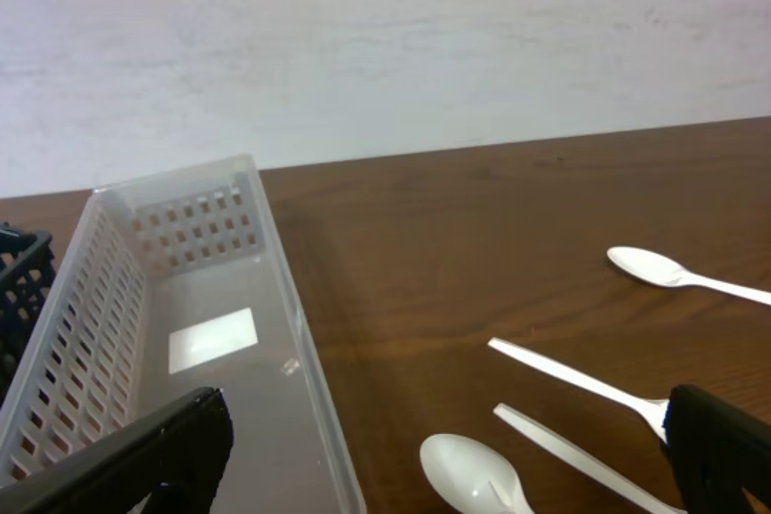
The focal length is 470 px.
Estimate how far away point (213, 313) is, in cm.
36.9
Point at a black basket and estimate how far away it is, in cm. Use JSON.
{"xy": [12, 273], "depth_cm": 28.4}
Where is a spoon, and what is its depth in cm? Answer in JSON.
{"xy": [473, 477], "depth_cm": 24.2}
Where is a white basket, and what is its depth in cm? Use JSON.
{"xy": [174, 264], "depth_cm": 40.7}
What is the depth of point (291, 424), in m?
0.28
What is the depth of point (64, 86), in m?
0.50
